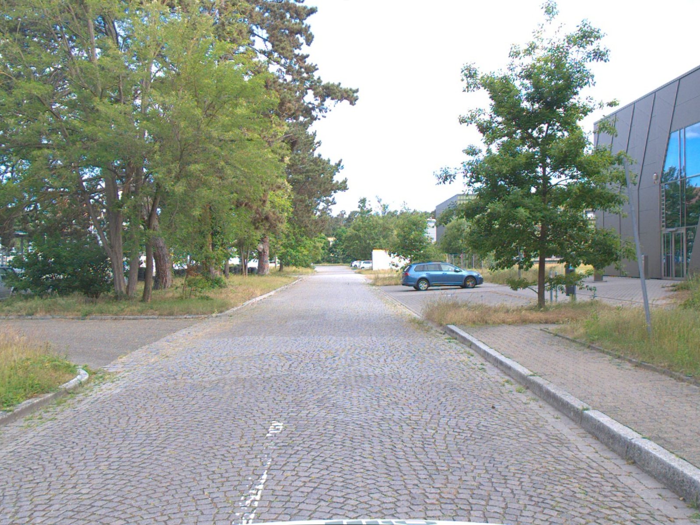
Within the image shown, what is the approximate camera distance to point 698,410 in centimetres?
683

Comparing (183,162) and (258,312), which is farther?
(258,312)

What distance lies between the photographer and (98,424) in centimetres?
707

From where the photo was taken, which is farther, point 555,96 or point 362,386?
point 555,96

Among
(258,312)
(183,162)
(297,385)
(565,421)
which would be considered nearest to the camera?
(565,421)

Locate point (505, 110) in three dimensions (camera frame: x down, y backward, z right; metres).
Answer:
(-3.61, -17.56, 3.85)

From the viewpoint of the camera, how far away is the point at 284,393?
8.28 metres

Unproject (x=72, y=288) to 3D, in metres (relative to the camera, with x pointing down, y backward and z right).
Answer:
(0.83, -24.26, -9.56)

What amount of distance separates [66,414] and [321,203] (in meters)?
56.7

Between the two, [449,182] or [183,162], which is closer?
[449,182]

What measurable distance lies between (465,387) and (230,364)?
3.76 metres

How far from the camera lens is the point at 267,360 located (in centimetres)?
1119

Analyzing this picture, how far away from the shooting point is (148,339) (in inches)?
596

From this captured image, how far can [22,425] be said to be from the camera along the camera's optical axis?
7580 mm

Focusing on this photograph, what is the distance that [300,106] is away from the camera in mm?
33234

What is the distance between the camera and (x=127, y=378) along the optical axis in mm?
9973

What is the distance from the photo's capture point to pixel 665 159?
124 ft

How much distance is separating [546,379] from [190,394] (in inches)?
174

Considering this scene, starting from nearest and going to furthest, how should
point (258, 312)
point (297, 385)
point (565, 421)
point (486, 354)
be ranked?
point (565, 421), point (297, 385), point (486, 354), point (258, 312)

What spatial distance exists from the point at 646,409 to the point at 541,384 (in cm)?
188

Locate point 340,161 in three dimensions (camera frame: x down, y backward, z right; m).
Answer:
(-8.15, -59.93, -0.83)

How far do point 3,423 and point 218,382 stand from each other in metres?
2.71

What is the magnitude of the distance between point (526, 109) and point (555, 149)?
5.63ft
